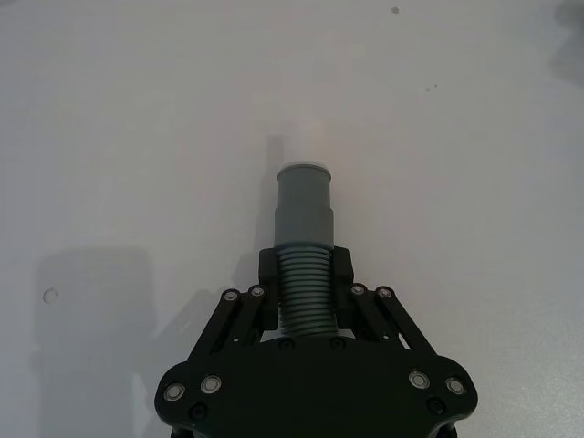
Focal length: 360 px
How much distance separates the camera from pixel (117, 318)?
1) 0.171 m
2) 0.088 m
1
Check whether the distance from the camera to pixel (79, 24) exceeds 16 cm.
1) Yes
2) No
1
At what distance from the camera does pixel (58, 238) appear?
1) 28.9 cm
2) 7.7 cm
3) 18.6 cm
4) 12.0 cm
3
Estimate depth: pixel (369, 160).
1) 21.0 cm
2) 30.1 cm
1
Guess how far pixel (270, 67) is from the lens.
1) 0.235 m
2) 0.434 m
1
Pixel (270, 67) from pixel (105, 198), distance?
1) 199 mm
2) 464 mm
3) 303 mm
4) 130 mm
4
